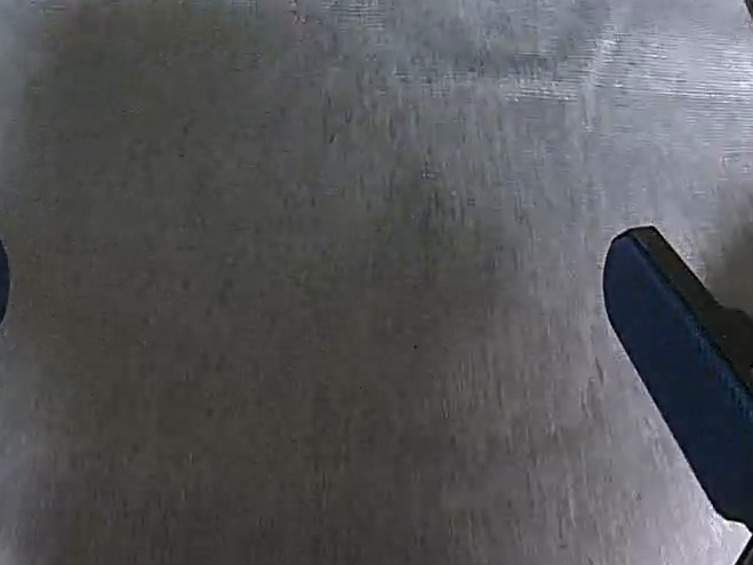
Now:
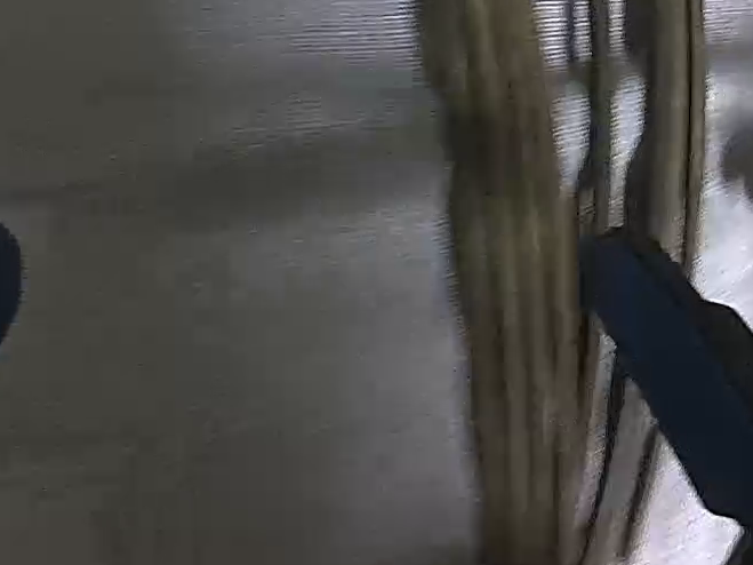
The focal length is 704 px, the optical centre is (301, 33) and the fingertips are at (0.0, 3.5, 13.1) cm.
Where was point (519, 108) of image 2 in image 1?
out of view
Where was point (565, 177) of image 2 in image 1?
out of view
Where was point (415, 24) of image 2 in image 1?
out of view
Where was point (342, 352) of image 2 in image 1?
[688, 34]
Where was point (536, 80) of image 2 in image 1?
out of view
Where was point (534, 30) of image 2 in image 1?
out of view
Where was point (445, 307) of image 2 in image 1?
[747, 16]
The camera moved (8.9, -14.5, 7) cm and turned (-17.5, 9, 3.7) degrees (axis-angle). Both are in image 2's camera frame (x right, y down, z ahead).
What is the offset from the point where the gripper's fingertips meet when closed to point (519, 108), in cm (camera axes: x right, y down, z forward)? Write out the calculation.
In image 1: out of view, so can't triangulate
Depth ≈ 16.2 cm
Right of the camera ≈ 5.2 cm
Down from the camera ≈ 1.8 cm
From the fingertips = (right, down, depth) - fingertips = (5.2, 1.8, 16.2) - (0.0, 3.5, 13.1) = (5.2, -1.7, 3.1) cm
Would closing now pinch that exact spot? no
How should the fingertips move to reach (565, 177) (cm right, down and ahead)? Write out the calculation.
In image 1: out of view, so can't triangulate
Depth ≈ 16.4 cm
Right of the camera ≈ 6.6 cm
Down from the camera ≈ 3.6 cm
From the fingertips = (right, down, depth) - fingertips = (6.6, 3.6, 16.4) - (0.0, 3.5, 13.1) = (6.6, 0.1, 3.3) cm
Would closing now pinch that exact spot? no
